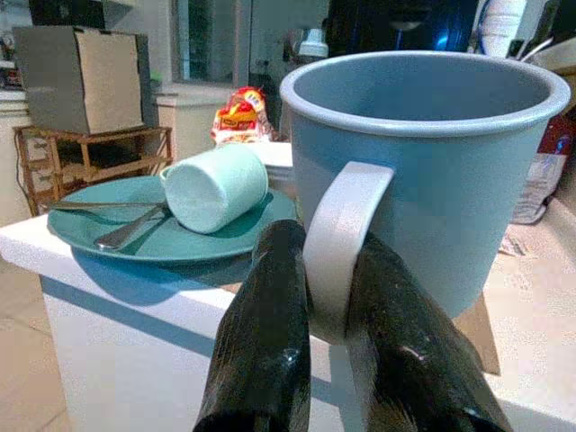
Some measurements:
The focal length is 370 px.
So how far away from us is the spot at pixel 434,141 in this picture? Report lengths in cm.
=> It's roughly 8.6 centimetres from the lens.
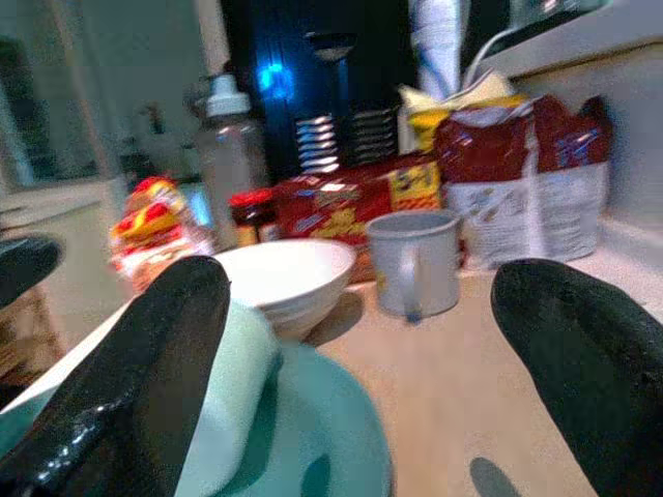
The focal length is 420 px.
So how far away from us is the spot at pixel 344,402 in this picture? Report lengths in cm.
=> It's roughly 22.5 centimetres from the lens.
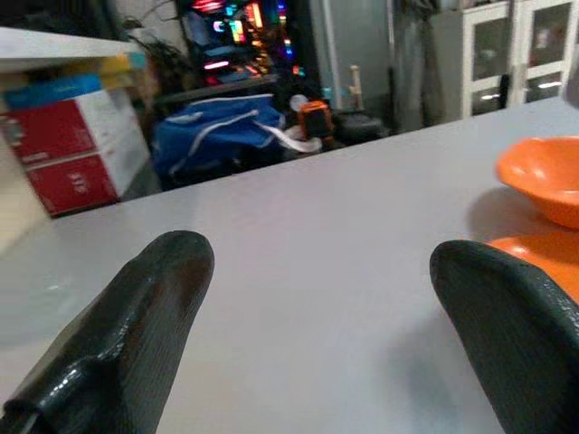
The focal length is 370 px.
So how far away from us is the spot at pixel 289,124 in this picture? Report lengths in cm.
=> It's roughly 90.6 centimetres from the lens.
